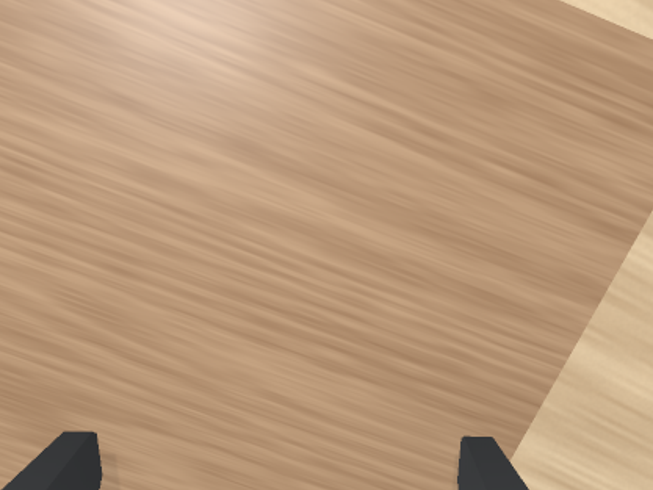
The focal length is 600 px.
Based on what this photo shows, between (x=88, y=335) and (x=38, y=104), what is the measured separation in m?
0.045

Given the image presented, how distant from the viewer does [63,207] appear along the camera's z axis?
0.111 m

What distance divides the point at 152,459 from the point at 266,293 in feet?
0.150

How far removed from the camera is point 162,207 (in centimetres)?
11.0

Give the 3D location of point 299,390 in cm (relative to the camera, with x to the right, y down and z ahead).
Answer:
(-0.5, 2.9, 12.0)

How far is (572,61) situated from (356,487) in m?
0.092

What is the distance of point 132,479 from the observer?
0.127m

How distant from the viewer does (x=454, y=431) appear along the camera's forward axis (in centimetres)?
12.1

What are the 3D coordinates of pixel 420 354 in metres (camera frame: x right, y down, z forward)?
(0.018, 0.021, 0.116)

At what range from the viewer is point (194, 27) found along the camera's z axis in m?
0.101

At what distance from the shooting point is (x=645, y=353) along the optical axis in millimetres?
115

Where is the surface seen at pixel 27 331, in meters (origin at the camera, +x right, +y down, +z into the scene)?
(-0.059, 0.017, 0.118)

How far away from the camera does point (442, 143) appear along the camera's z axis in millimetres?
105

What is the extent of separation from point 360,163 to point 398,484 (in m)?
0.068

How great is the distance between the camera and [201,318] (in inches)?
4.56

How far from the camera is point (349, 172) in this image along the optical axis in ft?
0.351
